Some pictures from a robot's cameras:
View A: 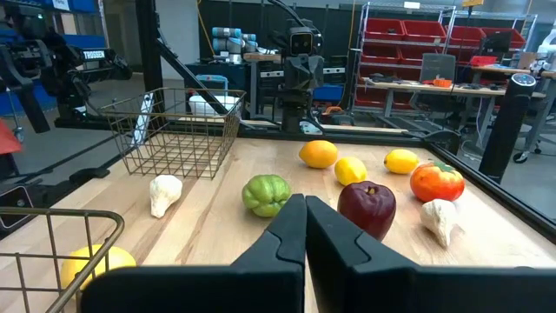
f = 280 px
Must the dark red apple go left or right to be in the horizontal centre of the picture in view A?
left

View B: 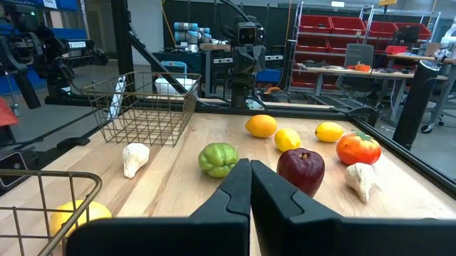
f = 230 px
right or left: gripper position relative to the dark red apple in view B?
left

